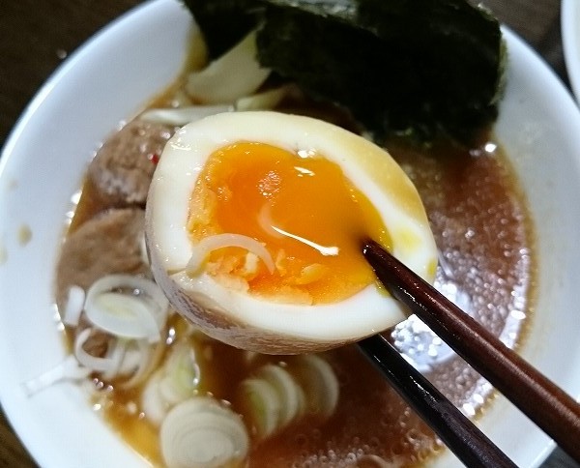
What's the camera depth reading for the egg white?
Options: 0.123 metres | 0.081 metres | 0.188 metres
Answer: 0.188 metres
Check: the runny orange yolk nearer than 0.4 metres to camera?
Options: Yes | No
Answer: Yes
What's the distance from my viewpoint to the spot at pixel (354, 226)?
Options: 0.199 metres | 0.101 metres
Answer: 0.199 metres
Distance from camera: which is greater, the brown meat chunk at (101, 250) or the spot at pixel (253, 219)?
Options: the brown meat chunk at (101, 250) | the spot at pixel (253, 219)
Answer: the brown meat chunk at (101, 250)
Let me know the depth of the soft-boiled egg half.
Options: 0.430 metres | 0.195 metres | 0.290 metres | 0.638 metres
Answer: 0.195 metres
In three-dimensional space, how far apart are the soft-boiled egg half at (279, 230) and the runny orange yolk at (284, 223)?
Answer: 0.002 metres.
